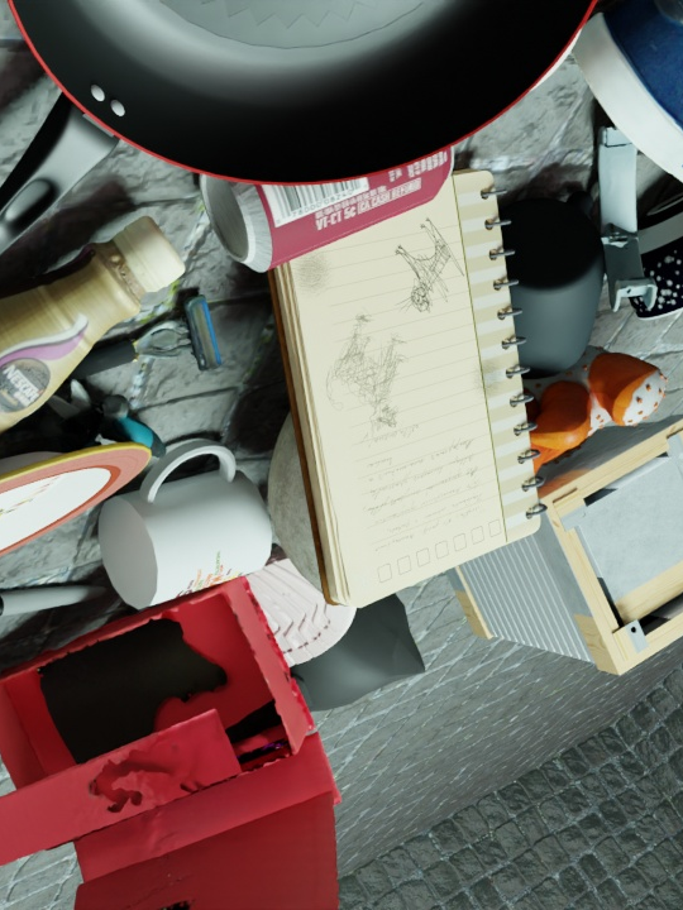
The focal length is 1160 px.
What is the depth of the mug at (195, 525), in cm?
76.6
